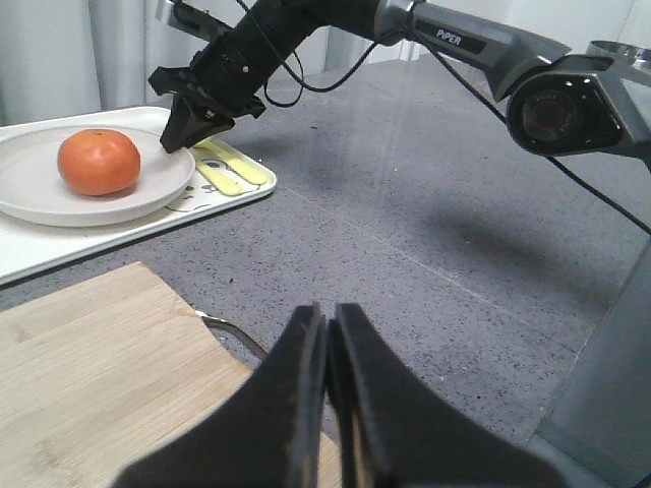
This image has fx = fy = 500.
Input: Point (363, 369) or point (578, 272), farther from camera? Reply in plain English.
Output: Point (578, 272) is the farther one.
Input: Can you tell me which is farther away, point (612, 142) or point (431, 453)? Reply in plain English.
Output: Point (612, 142) is the farther one.
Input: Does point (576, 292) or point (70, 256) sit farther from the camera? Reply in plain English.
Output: Point (576, 292) is further.
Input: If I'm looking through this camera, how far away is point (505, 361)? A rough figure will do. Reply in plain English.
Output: Roughly 383 millimetres from the viewpoint.
